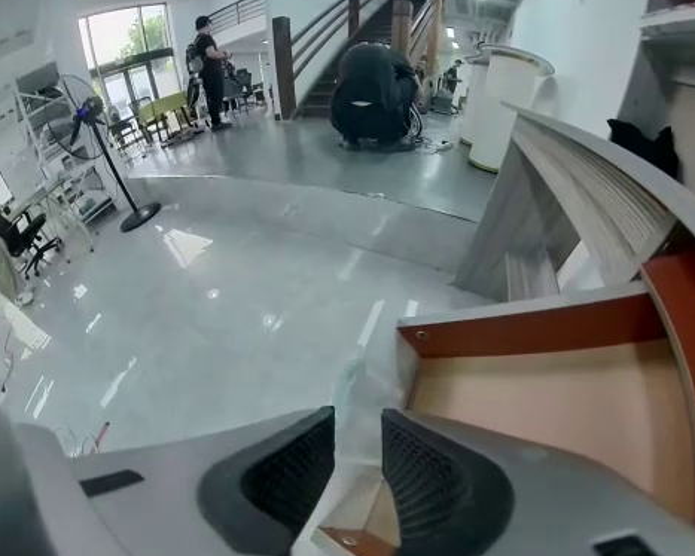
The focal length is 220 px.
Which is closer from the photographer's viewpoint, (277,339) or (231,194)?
(277,339)

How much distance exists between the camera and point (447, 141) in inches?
64.95

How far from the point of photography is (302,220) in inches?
46.80

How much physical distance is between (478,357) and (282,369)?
649 millimetres

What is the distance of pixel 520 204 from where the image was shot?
0.597 metres

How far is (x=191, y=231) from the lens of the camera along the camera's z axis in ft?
4.373

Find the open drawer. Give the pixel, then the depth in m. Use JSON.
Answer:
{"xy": [535, 329], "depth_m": 0.137}

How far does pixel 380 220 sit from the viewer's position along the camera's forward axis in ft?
3.271

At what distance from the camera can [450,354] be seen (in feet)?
0.684

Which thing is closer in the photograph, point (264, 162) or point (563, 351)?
point (563, 351)

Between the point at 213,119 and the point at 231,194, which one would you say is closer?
the point at 231,194

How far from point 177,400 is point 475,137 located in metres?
2.101

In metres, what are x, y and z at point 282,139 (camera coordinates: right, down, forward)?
(-0.580, -1.232, 1.820)

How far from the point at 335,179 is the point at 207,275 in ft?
2.601

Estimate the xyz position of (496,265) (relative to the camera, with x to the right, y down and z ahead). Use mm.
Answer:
(569, -59, 765)

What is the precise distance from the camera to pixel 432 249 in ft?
3.178

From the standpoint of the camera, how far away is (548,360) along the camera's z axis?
0.140 metres

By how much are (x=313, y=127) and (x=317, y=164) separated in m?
1.244
